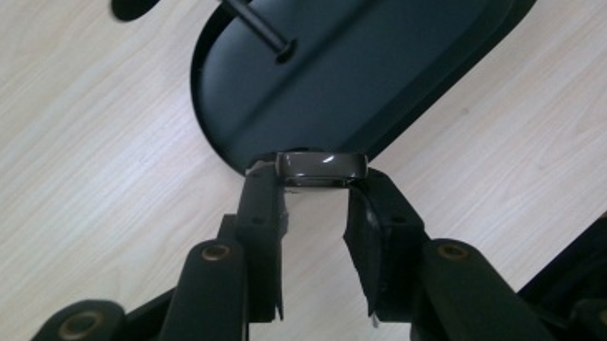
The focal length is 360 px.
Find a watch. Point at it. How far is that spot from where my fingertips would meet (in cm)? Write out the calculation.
Where the fingertips would meet: at (311, 196), depth ≈ 11.4 cm
Watch: at (322, 168), depth ≈ 9.3 cm
Forward = object depth - fingertip depth = 9.3 - 11.4 = -2.1 cm
Right of the fingertips ≈ 0.1 cm
Down from the fingertips ≈ -0.9 cm
Straight-line distance = √(forward² + right² + down²) = √((-2.1)² + 0.1² + (-0.9)²) = 2.3 cm
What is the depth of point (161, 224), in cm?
28.4
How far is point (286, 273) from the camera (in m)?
0.295
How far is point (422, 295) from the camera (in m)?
0.074
